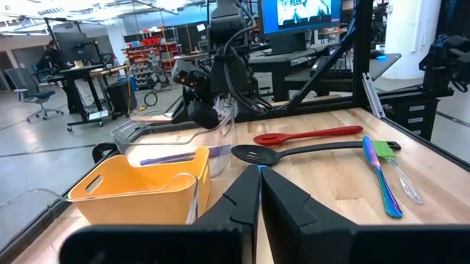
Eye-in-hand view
If the arm on the image's left takes whichever of the two is further left, which does it take, the thin iridescent blue cutlery handle seen at (392,208) or the black slotted spoon seen at (255,154)? Answer: The black slotted spoon
Listing the thin iridescent blue cutlery handle seen at (392,208) and the black slotted spoon seen at (255,154) by position from left to right, someone accidentally reversed the order. Which ended up last, the thin iridescent blue cutlery handle seen at (392,208) or the black slotted spoon seen at (255,154)? Answer: The black slotted spoon
Relative to the thin iridescent blue cutlery handle seen at (392,208), does the black slotted spoon seen at (255,154) belong to the background or the foreground of the shot? Answer: The background
